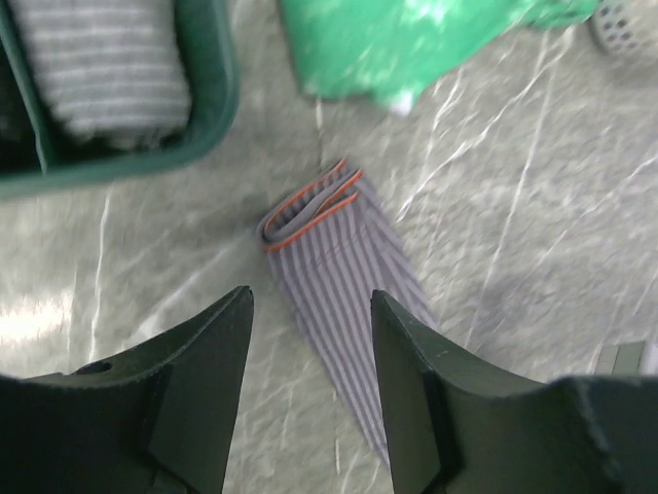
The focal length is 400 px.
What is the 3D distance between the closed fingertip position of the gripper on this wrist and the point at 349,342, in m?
0.148

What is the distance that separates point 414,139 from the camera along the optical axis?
0.909 ft

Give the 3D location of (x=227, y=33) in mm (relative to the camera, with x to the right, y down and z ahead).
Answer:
(-34, -73, 135)

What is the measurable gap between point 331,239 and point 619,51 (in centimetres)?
29.8

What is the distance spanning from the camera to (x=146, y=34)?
144 mm

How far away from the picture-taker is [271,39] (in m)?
0.219

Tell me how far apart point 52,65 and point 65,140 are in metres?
0.025

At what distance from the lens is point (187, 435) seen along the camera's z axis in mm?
83

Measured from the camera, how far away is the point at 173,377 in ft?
0.244

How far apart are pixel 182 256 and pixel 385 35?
15.9 cm

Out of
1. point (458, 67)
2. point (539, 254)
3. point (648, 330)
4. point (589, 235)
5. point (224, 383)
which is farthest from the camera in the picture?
point (648, 330)

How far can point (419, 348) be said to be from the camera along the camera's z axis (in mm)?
90

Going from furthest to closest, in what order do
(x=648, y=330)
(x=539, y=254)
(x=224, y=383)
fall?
(x=648, y=330)
(x=539, y=254)
(x=224, y=383)

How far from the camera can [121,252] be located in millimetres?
208

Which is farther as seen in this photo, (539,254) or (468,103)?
(539,254)

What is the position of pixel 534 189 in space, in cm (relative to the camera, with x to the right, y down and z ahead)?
(17.8, -5.2, 34.6)

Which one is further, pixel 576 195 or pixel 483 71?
pixel 576 195

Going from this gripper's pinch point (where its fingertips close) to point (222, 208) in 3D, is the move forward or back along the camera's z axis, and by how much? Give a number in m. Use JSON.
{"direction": "forward", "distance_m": 0.078}

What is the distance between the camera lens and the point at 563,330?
1.361 ft

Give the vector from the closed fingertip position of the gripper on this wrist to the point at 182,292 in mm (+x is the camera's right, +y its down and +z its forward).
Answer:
(-76, 7, 78)

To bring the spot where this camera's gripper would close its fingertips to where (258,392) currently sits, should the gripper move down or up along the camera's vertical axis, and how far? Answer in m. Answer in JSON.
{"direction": "down", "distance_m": 0.076}

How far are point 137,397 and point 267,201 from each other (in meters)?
0.184

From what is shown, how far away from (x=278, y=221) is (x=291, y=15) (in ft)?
0.354

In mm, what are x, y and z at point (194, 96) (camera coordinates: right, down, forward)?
(-56, -64, 168)

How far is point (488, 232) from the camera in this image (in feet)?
1.085

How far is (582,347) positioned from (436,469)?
0.461 meters

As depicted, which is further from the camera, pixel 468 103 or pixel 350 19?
pixel 468 103
